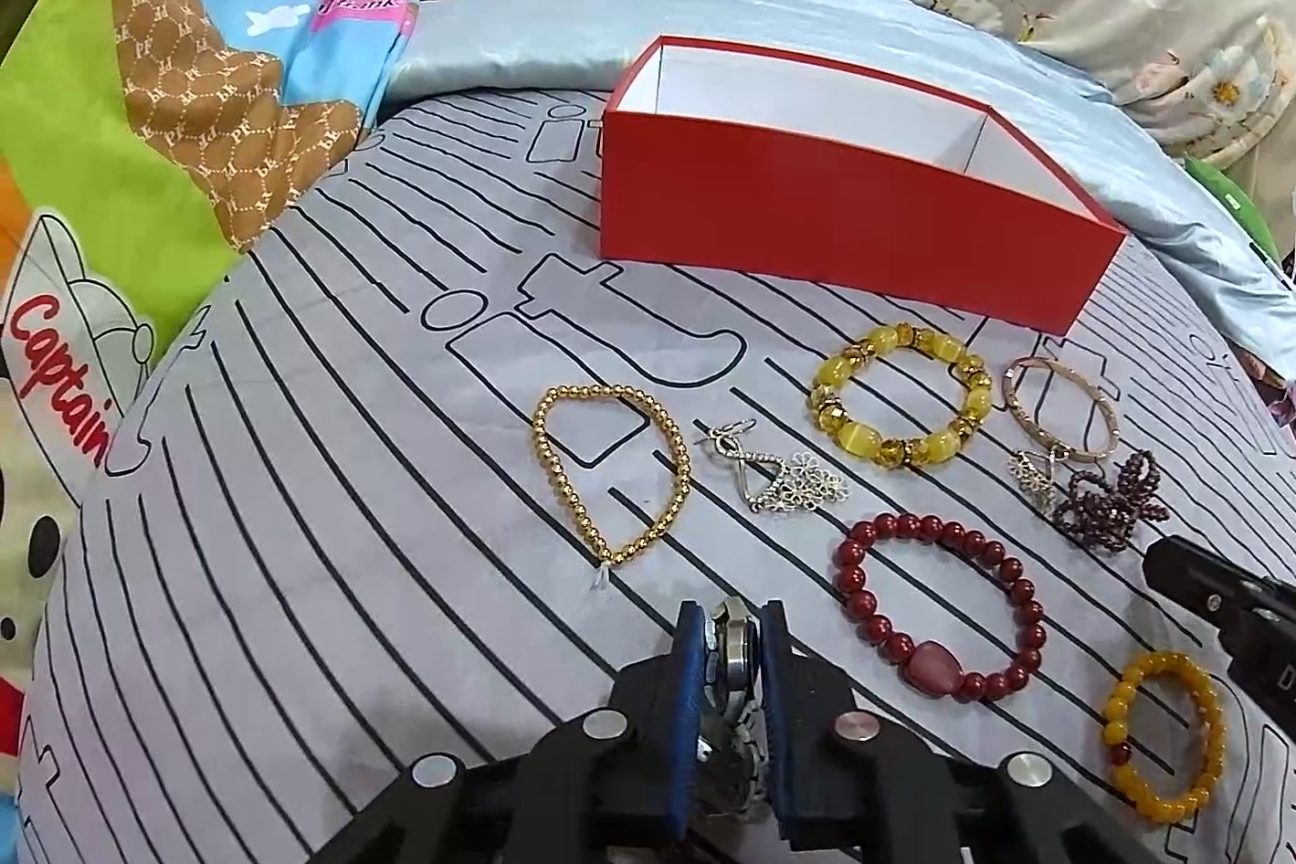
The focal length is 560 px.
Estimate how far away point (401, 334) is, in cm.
17.5
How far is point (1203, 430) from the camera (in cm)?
22.3
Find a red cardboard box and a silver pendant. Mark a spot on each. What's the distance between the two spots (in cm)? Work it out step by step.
Red cardboard box: at (763, 160), depth ≈ 18.0 cm
Silver pendant: at (803, 485), depth ≈ 16.5 cm
Difference in the image plane ≈ 11.6 cm
Depth difference = 18.0 - 16.5 = 1.5 cm
Total distance = √(difference in the image plane² + depth difference²) = √(11.6² + 1.5²) = 11.7 cm
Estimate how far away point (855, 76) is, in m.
0.289
